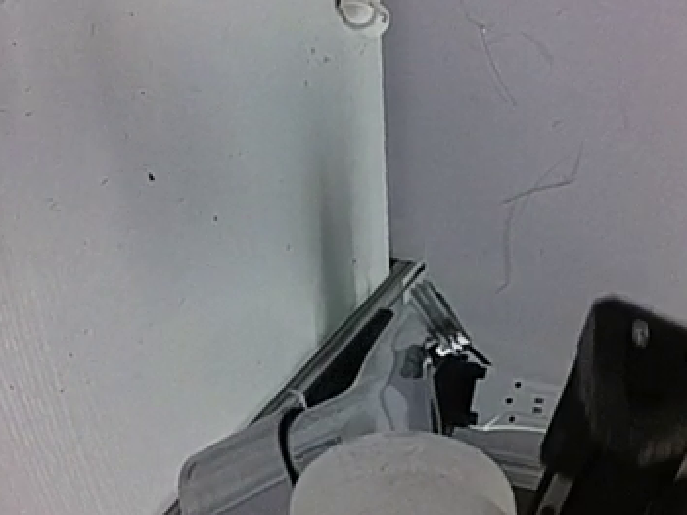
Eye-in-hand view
the surface at [108, 235] camera depth: 401 millimeters
the surface at [588, 339] ↔ the surface at [14, 298] distance: 294 millimeters
the surface at [674, 130] camera range: 652 millimeters
